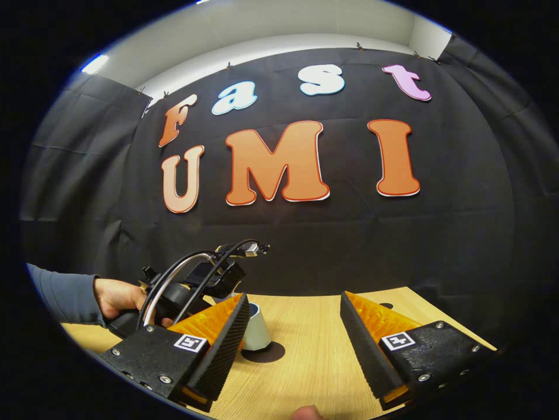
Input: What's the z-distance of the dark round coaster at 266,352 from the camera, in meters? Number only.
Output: 0.279
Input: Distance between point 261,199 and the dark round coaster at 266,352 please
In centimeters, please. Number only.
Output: 51.5
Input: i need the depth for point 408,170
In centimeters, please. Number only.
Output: 46.7
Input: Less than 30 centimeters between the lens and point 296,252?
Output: No.
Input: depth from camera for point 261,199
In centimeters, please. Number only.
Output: 63.5
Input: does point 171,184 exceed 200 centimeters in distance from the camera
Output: No.
